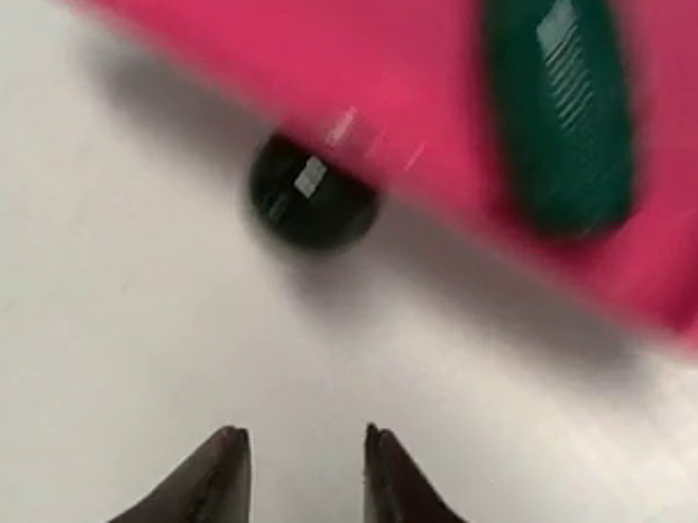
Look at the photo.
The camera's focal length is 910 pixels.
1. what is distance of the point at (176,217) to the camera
0.257m.
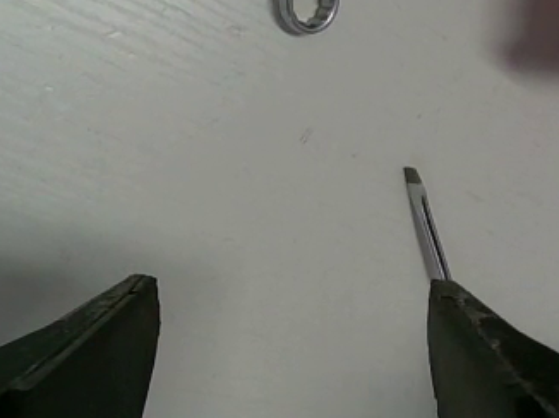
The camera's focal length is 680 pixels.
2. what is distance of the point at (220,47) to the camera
0.237m.
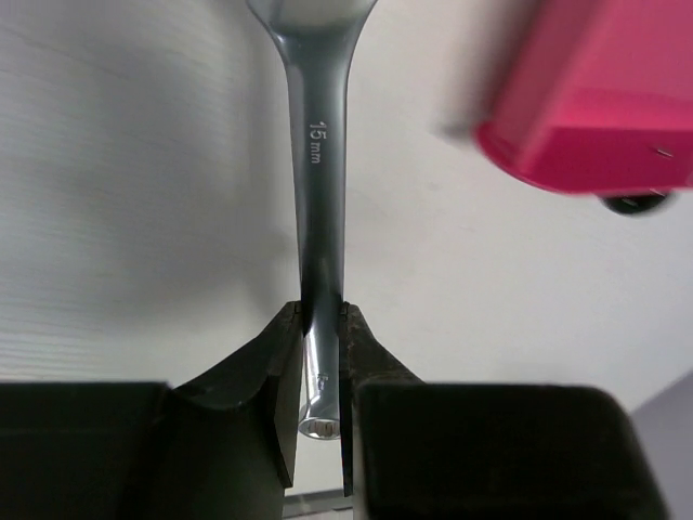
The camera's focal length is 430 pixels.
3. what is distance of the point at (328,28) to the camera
0.092m.
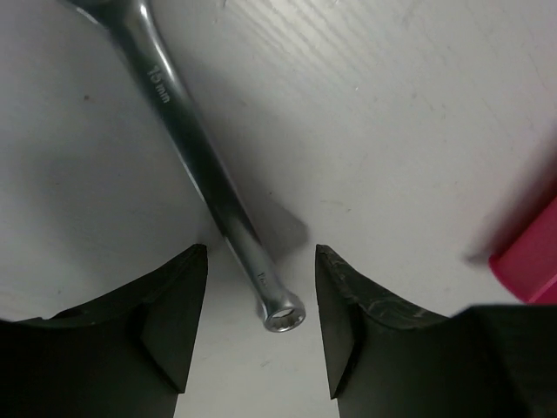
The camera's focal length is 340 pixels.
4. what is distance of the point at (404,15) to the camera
0.117m.
